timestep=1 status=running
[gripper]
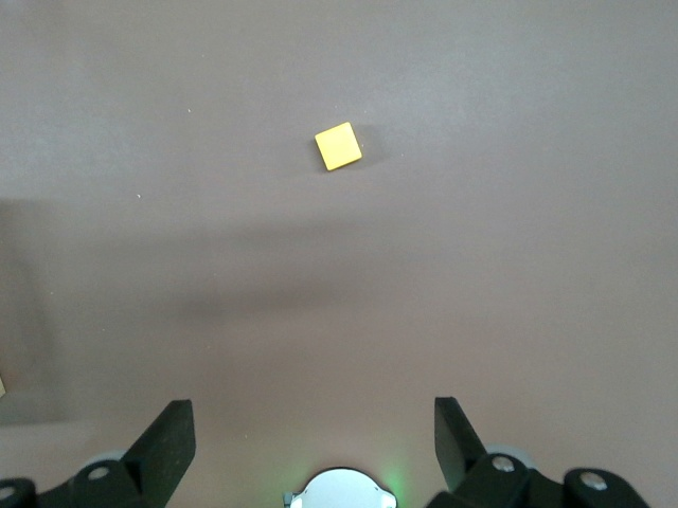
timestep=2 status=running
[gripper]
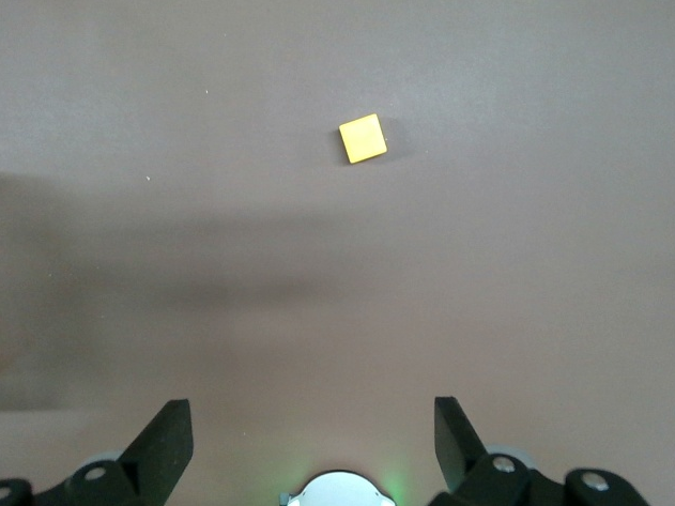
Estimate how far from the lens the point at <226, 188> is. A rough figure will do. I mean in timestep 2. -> ~60 centimeters
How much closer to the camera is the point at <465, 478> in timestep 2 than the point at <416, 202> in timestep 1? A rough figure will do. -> 50 centimeters
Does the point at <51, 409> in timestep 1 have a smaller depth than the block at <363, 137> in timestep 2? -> No
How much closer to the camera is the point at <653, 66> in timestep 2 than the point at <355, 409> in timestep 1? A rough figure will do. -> 16 centimeters
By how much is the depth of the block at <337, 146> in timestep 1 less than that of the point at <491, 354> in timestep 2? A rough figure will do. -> 9 centimeters
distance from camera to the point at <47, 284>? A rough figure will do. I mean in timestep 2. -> ~65 centimeters
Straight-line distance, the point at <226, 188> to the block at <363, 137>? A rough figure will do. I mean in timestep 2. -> ~21 centimeters
